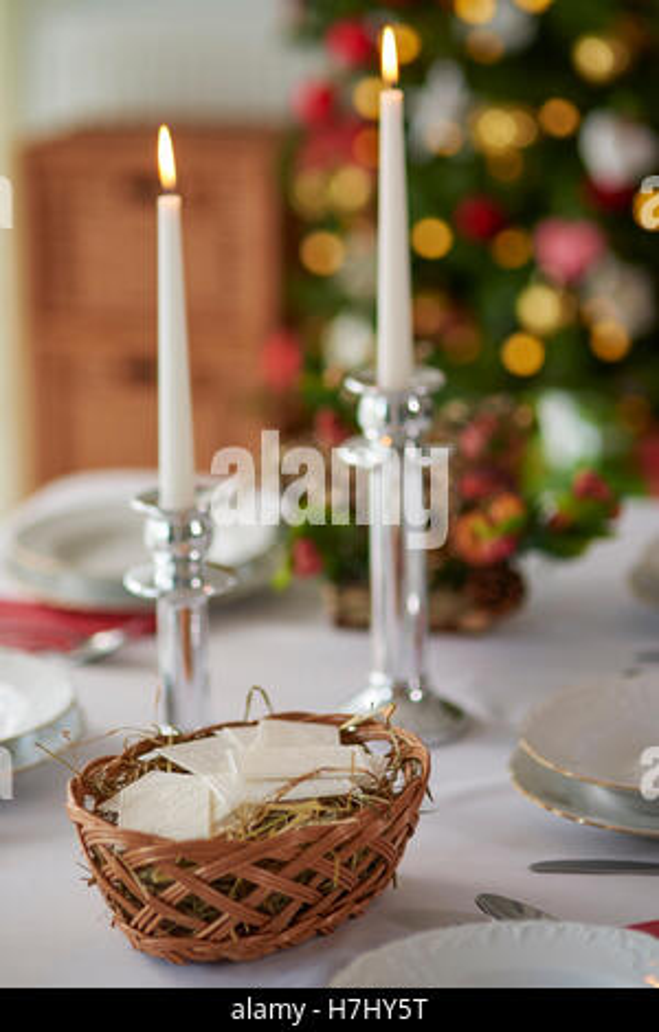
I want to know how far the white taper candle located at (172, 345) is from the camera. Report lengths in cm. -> Close to 145.9cm.
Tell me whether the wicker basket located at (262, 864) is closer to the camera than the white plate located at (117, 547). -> yes
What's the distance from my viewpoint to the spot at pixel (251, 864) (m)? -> Maybe 1.287m.
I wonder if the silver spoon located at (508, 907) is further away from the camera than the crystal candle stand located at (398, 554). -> no
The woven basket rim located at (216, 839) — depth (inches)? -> Estimated at 50.7in.
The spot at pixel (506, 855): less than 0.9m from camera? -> no
